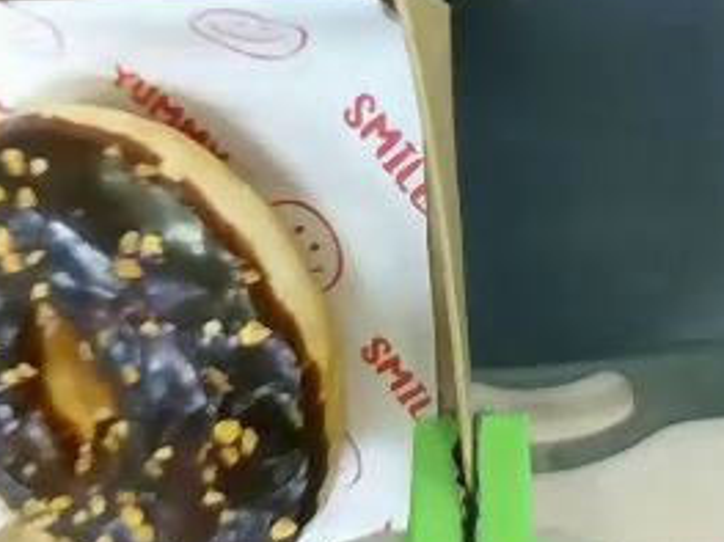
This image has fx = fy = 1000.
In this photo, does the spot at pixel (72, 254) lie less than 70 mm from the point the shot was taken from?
no
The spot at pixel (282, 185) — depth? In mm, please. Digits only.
146
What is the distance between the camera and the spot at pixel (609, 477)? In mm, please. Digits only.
459
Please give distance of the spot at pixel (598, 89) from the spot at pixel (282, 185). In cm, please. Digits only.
25.1
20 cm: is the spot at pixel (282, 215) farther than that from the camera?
no
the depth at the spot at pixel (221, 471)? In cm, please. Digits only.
15.6
